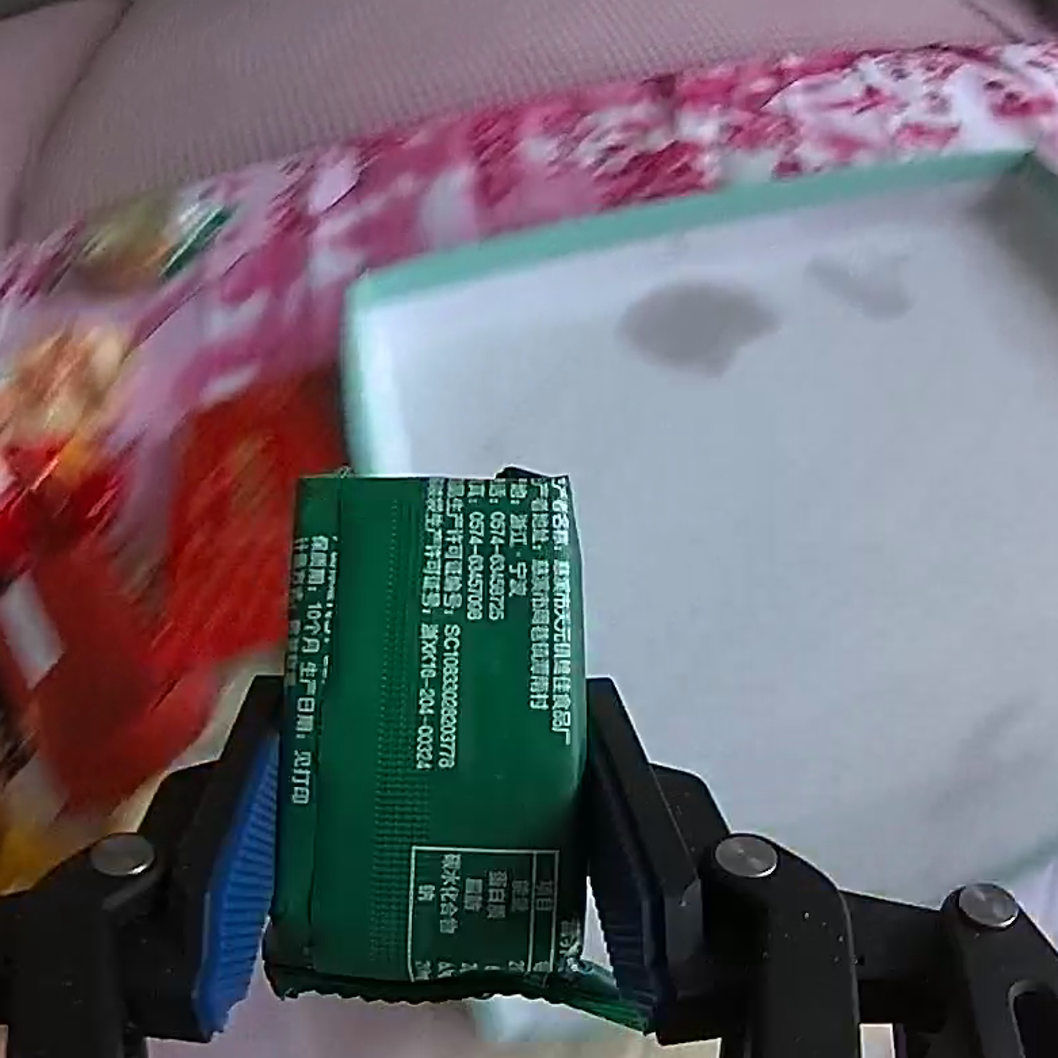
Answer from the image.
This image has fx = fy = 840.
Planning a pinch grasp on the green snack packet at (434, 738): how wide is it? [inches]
1.5in
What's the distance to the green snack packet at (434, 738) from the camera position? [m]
0.100m
